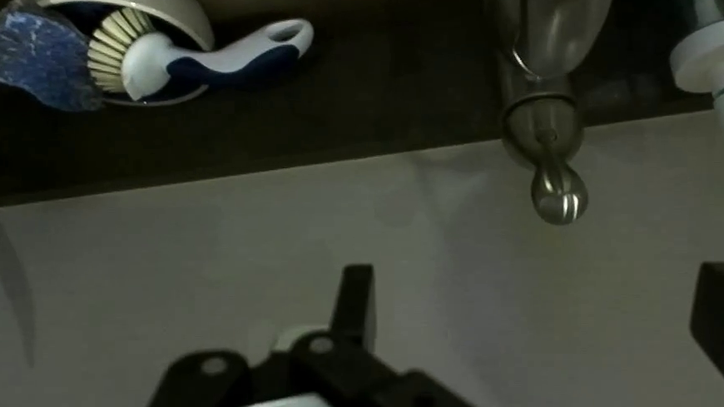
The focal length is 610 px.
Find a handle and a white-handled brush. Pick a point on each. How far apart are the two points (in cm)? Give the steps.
Handle: at (256, 59), depth: about 44.0 cm
White-handled brush: at (134, 55), depth: about 42.4 cm
Offset across the image: about 8.0 cm
Depth offset = 44.0 - 42.4 = 1.6 cm
Distance = sqrt(offset across the image^2 + depth offset^2) = sqrt(8.0^2 + 1.6^2) = 8.2 cm
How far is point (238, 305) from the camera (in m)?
0.480
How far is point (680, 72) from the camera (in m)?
0.393
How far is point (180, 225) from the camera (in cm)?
50.0
